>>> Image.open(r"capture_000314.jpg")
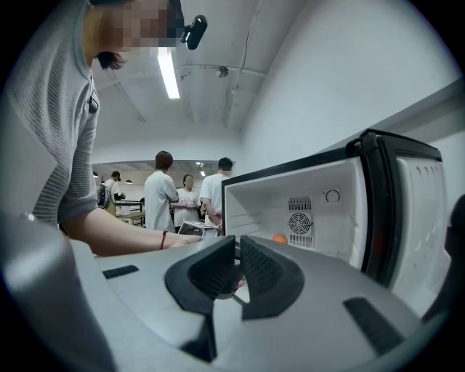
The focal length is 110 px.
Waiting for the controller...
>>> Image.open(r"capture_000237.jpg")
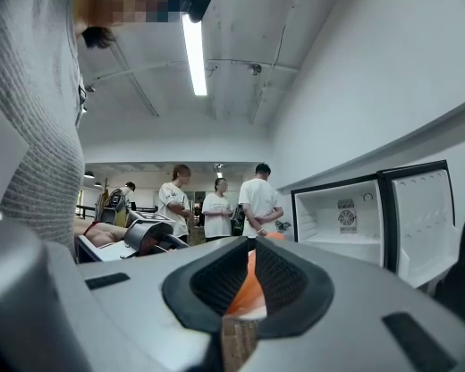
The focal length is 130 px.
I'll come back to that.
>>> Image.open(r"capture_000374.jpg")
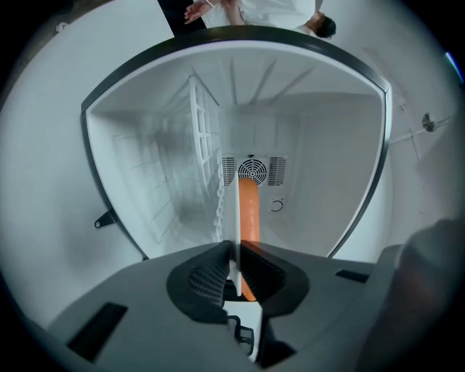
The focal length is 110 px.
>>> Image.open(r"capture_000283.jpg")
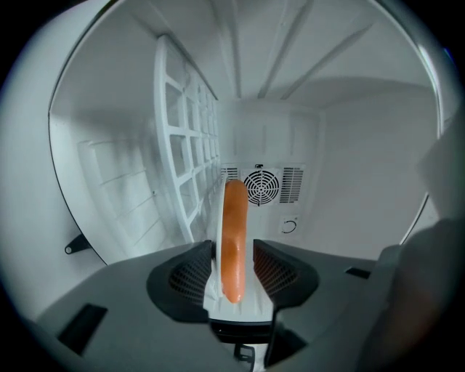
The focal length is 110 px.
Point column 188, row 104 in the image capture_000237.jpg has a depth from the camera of 8.5 ft.
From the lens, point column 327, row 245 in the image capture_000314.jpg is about 0.9 ft away.
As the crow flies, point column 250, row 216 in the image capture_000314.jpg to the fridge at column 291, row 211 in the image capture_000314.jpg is 0.5 ft.
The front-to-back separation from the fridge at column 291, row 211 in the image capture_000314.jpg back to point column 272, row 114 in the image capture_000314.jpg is 3.0 ft.
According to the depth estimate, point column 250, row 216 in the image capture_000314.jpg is 1.5 ft from the camera.
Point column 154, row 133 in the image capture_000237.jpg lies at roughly 9.3 ft from the camera.
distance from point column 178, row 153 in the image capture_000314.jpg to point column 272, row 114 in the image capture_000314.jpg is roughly 7.2 ft
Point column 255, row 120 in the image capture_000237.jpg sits 9.4 ft from the camera.
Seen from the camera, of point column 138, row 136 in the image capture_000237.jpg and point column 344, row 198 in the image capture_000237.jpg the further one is point column 138, row 136 in the image capture_000237.jpg.
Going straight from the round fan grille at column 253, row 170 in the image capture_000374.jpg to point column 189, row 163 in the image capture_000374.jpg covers 0.6 ft.
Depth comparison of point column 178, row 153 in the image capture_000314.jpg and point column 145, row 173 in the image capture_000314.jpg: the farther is point column 145, row 173 in the image capture_000314.jpg.
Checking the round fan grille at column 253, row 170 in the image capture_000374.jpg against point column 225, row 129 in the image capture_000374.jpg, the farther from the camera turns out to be the round fan grille at column 253, row 170 in the image capture_000374.jpg.
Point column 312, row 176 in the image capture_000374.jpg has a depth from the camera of 0.7 ft.
